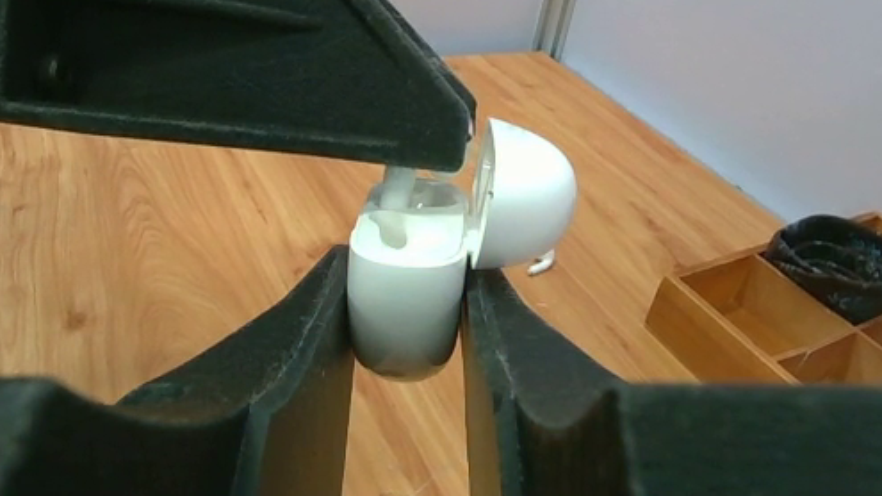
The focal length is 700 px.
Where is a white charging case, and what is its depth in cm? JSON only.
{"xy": [407, 275], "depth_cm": 11.2}
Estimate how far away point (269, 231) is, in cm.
51.8
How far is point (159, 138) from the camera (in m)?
0.12
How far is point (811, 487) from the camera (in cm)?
3.1
